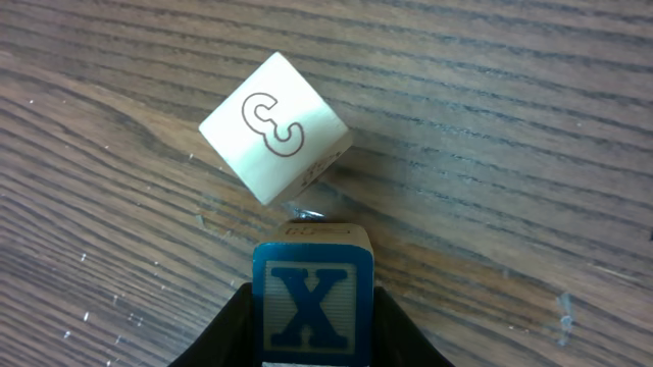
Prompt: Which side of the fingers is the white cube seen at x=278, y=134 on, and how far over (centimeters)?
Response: left 1.2 cm

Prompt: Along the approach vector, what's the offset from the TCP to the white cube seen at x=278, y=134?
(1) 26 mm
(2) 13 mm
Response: 2

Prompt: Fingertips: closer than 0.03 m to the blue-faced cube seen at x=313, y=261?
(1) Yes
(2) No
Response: 1

